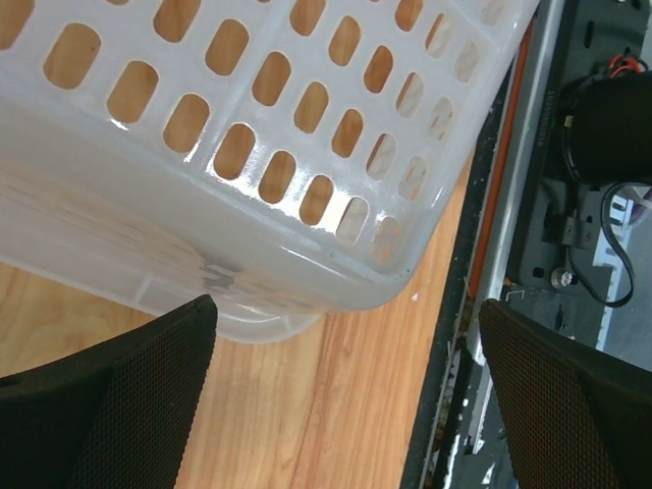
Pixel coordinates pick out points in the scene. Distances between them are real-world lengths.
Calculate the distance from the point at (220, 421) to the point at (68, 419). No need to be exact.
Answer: 13 centimeters
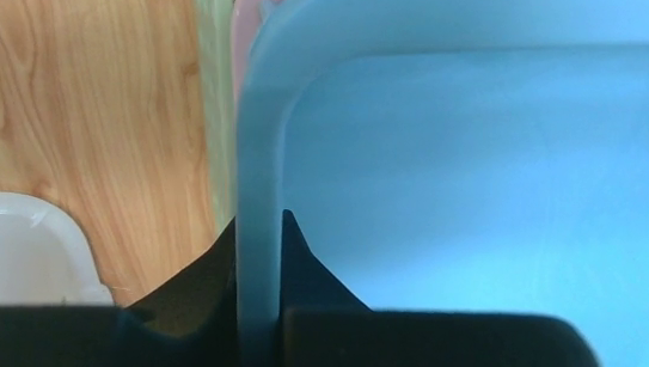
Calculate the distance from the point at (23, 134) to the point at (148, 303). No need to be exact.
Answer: 16 centimeters
